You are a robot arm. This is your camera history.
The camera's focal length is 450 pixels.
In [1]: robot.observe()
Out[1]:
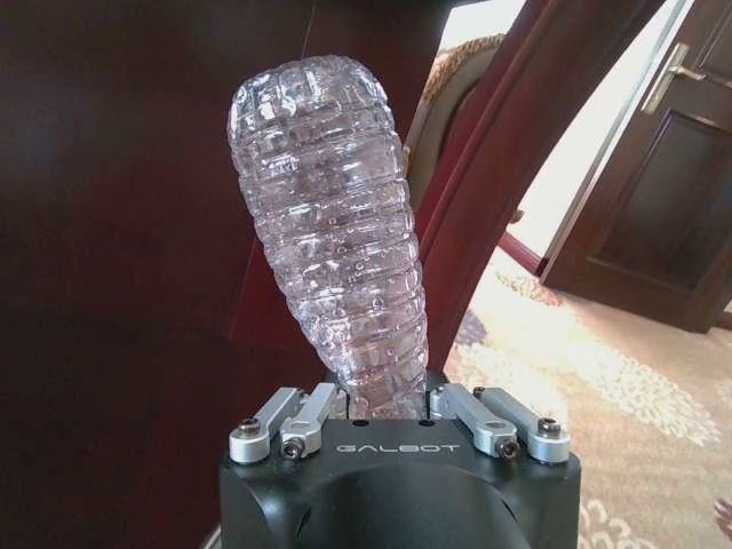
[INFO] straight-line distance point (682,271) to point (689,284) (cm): 7.6
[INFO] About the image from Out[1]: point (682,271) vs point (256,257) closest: point (256,257)
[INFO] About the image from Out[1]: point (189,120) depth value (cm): 63.4
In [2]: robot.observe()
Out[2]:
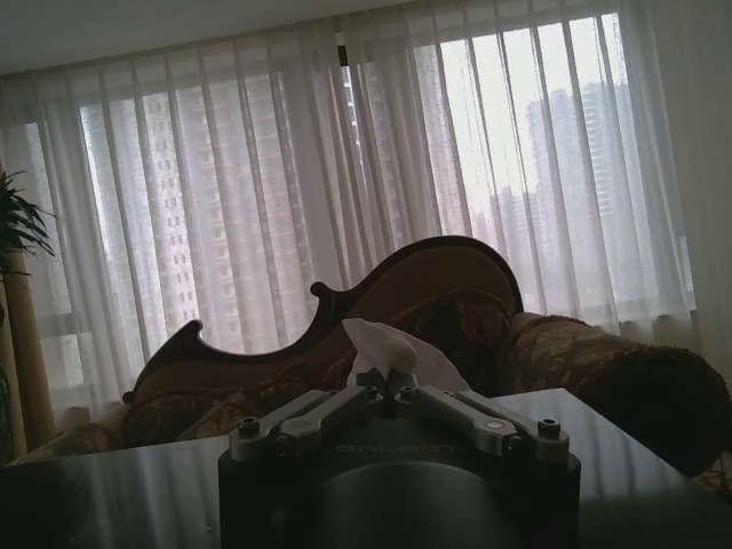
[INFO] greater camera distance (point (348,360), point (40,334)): point (40,334)
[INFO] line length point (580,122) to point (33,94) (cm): 292.0
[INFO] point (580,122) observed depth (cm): 231.5
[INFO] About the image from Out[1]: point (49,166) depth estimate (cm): 62.5
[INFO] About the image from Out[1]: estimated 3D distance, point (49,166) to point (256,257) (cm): 31.6
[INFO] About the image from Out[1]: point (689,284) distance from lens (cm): 189.8
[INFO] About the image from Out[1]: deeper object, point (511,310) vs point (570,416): point (511,310)
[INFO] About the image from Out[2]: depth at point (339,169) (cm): 236.5
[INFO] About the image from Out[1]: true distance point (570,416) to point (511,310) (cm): 54.3
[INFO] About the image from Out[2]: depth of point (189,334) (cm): 182.7
